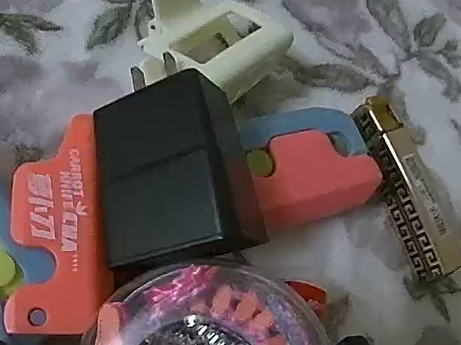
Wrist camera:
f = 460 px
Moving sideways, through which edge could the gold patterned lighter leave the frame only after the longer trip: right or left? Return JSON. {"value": "left"}
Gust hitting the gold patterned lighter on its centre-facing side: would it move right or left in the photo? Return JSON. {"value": "right"}
